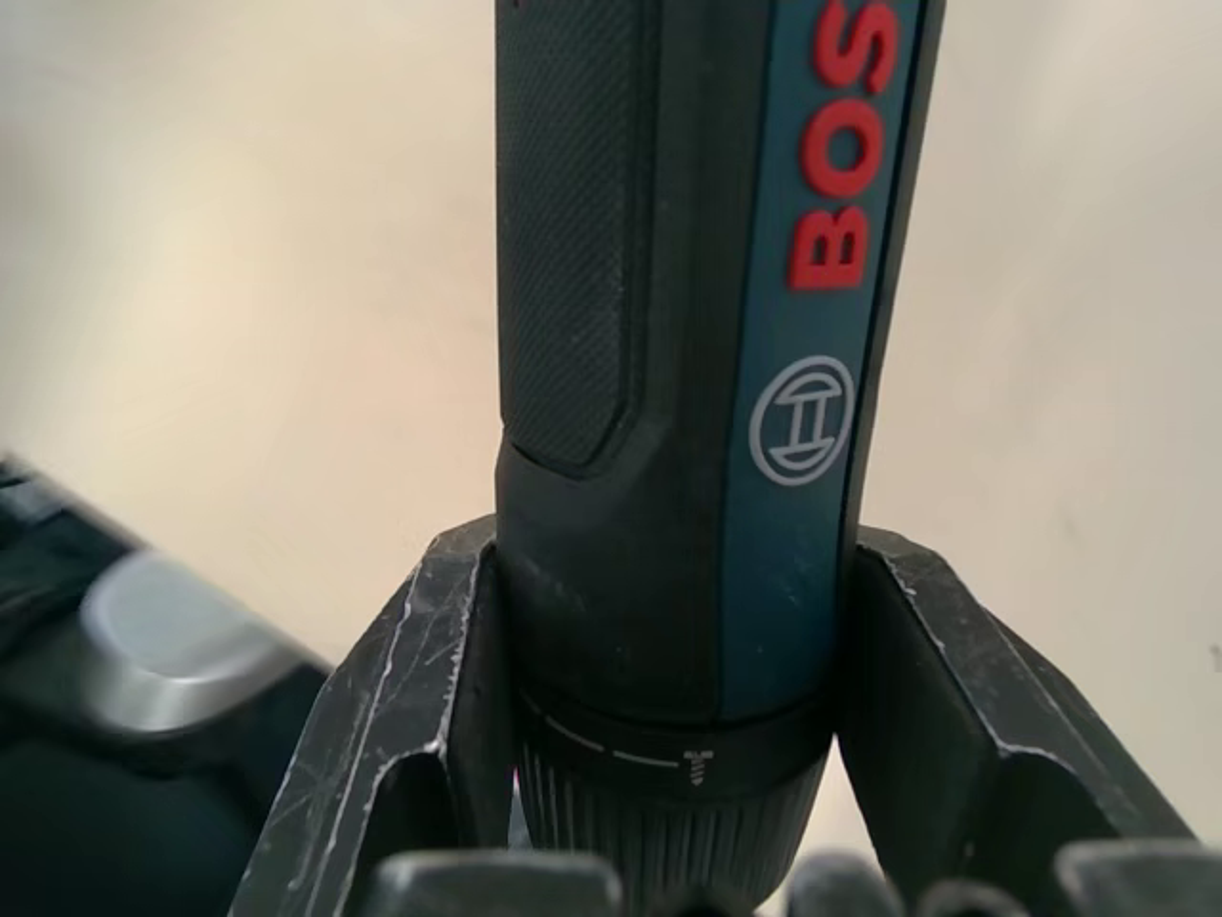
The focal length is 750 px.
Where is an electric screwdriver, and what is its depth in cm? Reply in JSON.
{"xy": [707, 157], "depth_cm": 5.5}
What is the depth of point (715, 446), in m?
0.06
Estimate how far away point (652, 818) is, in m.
0.08
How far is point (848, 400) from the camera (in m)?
0.06
